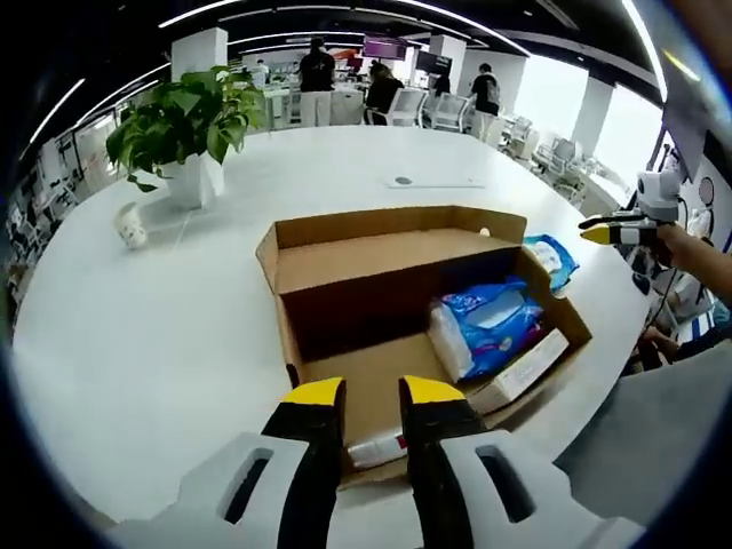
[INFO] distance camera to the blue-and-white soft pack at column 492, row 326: 0.217 m.
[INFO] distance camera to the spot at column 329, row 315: 0.220 m.
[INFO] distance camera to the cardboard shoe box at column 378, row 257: 0.253 m.
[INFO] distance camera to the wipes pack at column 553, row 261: 0.340 m.
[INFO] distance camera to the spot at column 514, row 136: 3.490 m.
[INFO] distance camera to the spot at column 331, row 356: 0.240 m.
